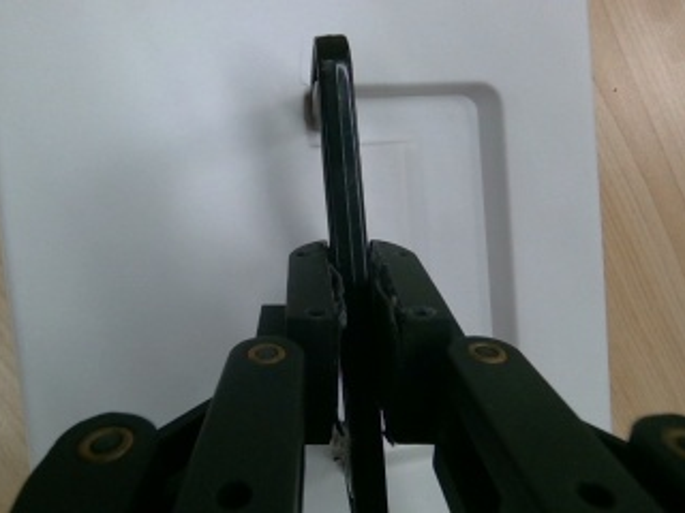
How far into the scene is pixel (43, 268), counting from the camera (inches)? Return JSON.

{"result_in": 5.4}

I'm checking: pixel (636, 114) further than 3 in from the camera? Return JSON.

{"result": true}

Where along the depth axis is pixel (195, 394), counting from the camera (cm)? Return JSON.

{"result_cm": 14.4}

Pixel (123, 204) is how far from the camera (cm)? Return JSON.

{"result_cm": 14.1}

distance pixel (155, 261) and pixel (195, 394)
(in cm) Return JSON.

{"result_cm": 4.4}

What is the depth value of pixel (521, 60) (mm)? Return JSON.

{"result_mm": 171}

